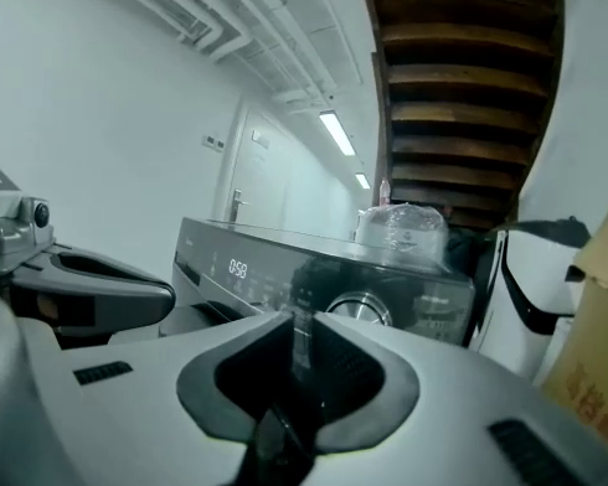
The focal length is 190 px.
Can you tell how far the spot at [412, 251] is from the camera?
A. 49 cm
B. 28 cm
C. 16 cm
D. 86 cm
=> D.
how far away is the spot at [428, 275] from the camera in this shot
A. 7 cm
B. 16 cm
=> B.
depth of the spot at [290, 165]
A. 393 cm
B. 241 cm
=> B.
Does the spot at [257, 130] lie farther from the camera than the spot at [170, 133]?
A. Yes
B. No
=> A.
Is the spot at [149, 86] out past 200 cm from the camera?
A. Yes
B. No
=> B.
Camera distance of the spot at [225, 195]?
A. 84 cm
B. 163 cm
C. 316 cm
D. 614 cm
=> B.
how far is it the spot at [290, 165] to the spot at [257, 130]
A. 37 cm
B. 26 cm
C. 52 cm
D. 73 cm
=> D.
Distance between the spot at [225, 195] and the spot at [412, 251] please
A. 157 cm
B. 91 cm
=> A.
